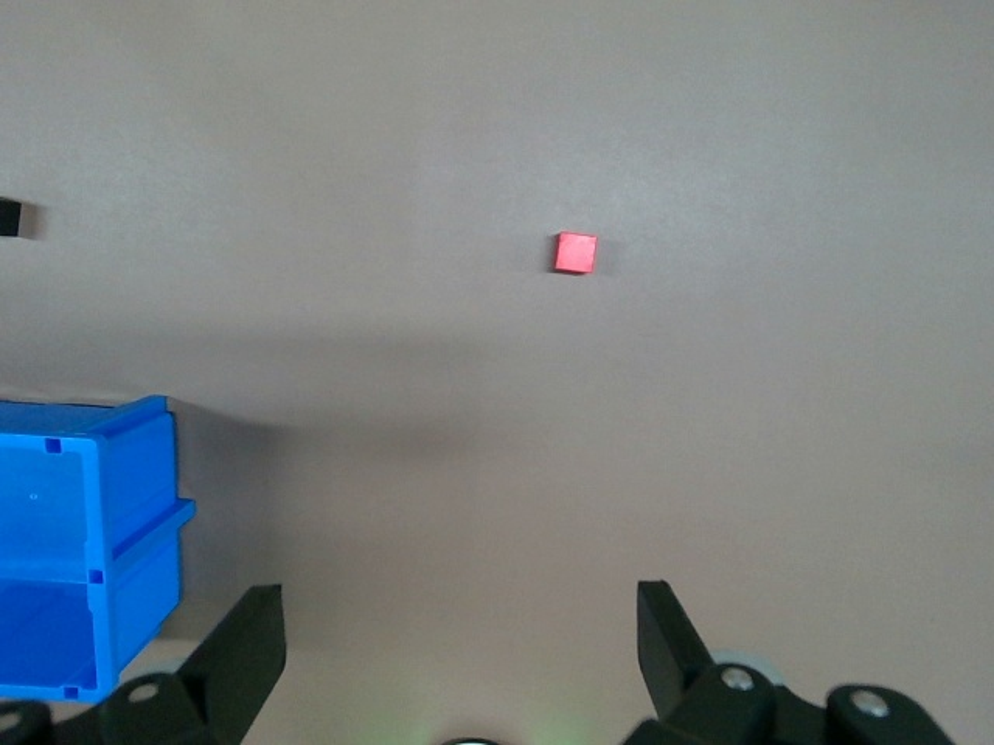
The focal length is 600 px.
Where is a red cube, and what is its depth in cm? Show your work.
Location: (575, 250)
Edges: (554, 251), (595, 256)
Span in the image = √((595 − 554)² + (256 − 251)²) = 41 px
Real span ≈ 3.9 cm
Distance from the camera = focal length × real span / span in the image = 600 × 3.9 / 41 = 57.1 cm
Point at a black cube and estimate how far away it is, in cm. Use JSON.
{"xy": [8, 218], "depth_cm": 58.8}
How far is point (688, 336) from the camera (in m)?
0.605
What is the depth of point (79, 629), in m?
0.598
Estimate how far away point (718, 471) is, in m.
0.630
